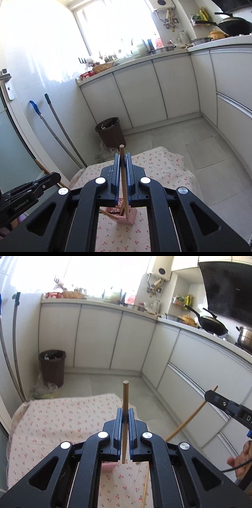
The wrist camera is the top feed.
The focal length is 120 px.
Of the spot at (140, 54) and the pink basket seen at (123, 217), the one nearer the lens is the pink basket seen at (123, 217).
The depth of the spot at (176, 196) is 6.1 centimeters.
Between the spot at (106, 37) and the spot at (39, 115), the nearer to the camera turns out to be the spot at (39, 115).
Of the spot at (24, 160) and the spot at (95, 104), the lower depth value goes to the spot at (24, 160).
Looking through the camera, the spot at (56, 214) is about 4.2 centimeters away.
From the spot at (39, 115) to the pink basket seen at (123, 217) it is 73.0 centimeters.
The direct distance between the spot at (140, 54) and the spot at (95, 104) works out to 87.8 centimeters.
